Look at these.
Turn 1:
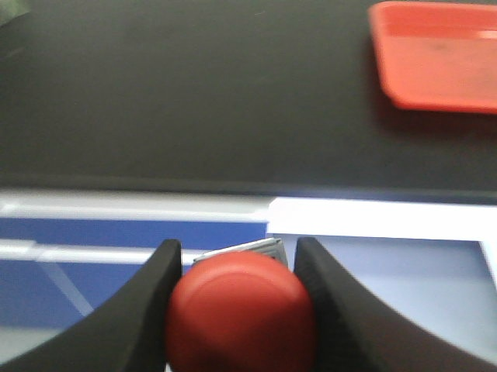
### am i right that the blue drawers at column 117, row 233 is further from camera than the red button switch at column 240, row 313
yes

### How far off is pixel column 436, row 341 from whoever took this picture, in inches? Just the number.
2.7

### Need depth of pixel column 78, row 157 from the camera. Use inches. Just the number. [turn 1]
19.7

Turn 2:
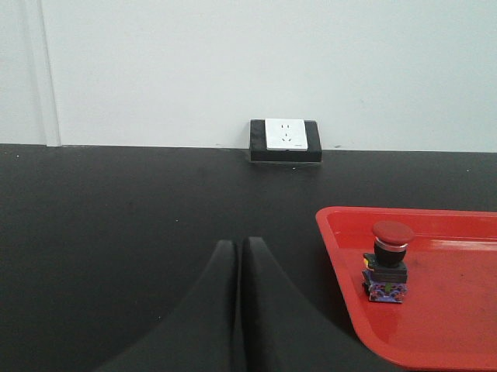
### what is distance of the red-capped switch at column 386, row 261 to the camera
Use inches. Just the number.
14.7

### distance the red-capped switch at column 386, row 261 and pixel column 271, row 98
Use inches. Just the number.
20.9

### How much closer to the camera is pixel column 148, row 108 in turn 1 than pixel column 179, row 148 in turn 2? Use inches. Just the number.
12.1

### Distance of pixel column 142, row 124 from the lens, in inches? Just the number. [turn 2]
33.6

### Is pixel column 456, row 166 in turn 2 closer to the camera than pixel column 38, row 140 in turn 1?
no

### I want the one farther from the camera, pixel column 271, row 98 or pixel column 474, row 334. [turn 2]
pixel column 271, row 98

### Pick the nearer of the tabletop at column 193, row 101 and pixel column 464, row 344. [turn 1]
tabletop at column 193, row 101

